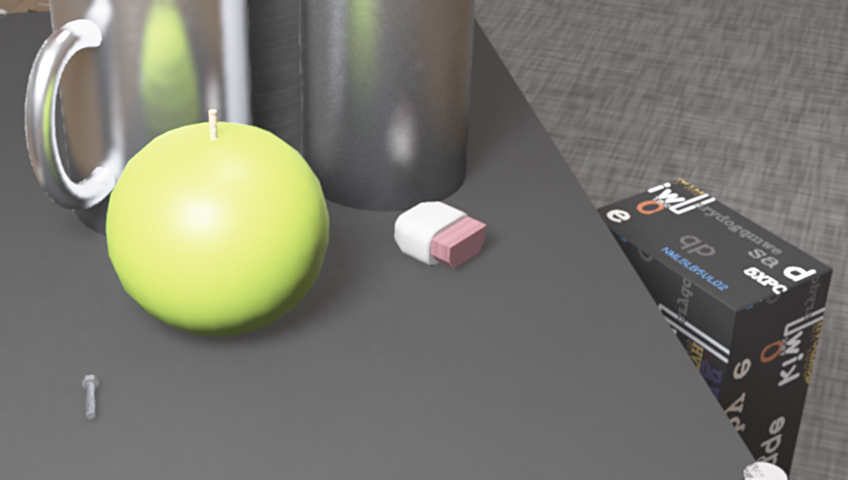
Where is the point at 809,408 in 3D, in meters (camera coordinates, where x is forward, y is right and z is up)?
(0.829, 0.221, -0.097)

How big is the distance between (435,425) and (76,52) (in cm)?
19.3

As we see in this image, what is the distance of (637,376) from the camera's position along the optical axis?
0.501 meters

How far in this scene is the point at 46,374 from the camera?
492 millimetres

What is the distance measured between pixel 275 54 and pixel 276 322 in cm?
14.5

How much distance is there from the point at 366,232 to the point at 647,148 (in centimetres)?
55.6

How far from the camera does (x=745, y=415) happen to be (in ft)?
2.142

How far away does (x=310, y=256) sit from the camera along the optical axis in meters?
0.492

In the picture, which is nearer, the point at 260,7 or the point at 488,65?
the point at 260,7

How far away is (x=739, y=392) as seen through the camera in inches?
25.22

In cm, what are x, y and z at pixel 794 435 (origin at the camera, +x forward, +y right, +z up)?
(68.8, 17.7, -9.3)

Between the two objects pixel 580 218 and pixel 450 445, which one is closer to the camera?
pixel 450 445

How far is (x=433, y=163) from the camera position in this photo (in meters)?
0.587

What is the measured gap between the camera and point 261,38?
611mm

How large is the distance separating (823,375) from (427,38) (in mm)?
413

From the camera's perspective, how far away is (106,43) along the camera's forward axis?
522mm

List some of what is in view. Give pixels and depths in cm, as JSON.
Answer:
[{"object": "mug", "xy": [130, 87], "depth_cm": 53.0}]

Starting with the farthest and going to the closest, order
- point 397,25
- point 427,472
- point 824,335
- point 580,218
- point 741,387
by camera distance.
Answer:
point 824,335
point 741,387
point 580,218
point 397,25
point 427,472
